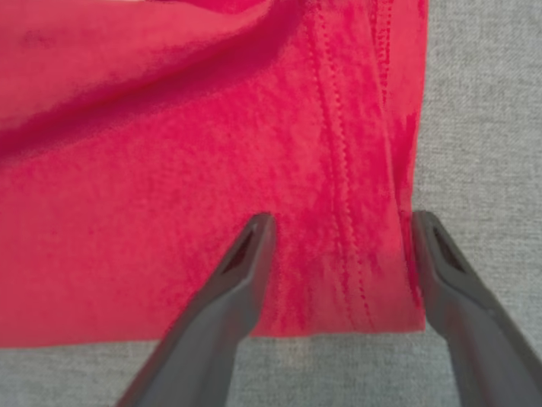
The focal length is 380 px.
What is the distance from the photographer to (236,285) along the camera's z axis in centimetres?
8.2

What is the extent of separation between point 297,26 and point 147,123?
5.2 cm

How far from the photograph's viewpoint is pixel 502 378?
0.196 feet

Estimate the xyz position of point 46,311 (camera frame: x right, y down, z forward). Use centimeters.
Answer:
(-6.5, 3.1, 11.9)

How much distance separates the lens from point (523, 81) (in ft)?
0.344

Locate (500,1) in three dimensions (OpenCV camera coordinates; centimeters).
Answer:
(7.3, -6.5, 10.9)

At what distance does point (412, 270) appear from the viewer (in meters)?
0.102

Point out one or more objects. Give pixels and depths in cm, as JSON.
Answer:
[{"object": "garment", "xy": [107, 186], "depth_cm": 11.9}]

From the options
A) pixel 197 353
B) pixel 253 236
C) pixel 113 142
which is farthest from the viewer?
pixel 113 142

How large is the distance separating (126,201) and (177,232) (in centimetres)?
1.8

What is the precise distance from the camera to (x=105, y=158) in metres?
0.119

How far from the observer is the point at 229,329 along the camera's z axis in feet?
0.260

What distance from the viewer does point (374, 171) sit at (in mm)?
103

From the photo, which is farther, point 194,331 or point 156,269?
point 156,269

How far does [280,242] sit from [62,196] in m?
0.066

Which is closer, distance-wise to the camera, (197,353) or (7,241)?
(197,353)

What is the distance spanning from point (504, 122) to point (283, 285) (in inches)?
3.25

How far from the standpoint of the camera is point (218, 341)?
7.6 cm
